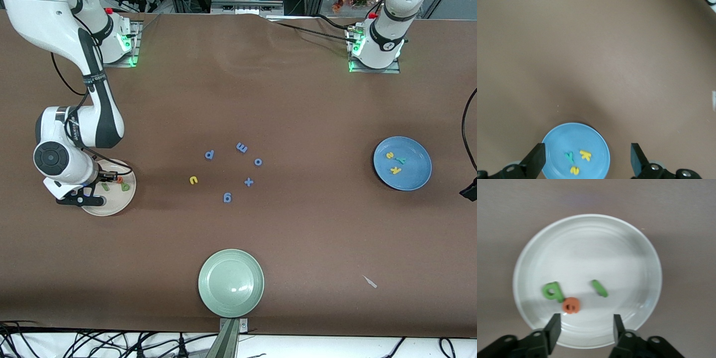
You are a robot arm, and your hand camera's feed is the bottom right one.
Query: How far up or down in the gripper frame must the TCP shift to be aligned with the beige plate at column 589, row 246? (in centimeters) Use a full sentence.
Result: The tool-frame vertical offset from the gripper line to the beige plate at column 589, row 246 comes out to 8.6 centimeters up.
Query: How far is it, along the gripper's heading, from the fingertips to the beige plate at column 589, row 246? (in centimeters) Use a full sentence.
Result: Depth-wise, along the approach, the beige plate at column 589, row 246 lies in front of the fingers by 4.5 centimeters.
